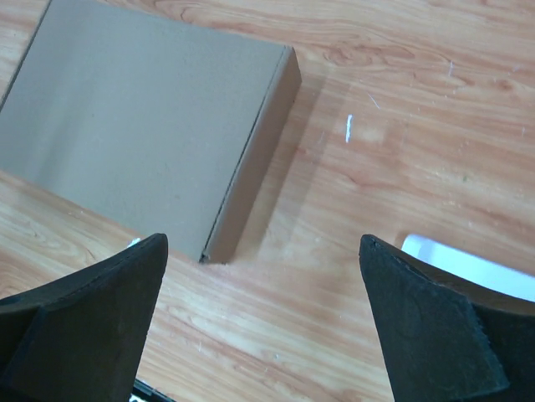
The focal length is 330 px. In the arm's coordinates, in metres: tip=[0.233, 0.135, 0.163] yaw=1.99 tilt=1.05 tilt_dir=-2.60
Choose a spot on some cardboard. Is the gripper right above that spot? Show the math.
Cardboard: at (145, 117)
Going straight down, the gripper lands at: (291, 249)
Error right in the image: about -0.116 m
Error up in the image: about 0.109 m
Image right, in the arm's axes = (cos(yaw), sin(yaw)) = (cos(1.99), sin(1.99)) = (-0.407, 0.913)
Image up, in the arm's axes = (-sin(yaw), cos(yaw)) = (-0.913, -0.407)
Move = error right * image right + error up * image up = -0.116 * (-0.407, 0.913) + 0.109 * (-0.913, -0.407) = (-0.052, -0.150) m
New position = tip + move = (0.233, 0.135) + (-0.052, -0.150) = (0.181, -0.015) m
Length of the move = sqrt((-0.052)^2 + (-0.150)^2) = 0.159 m
Lined up (within 0.02 m)? 0.159 >= 0.02, so no
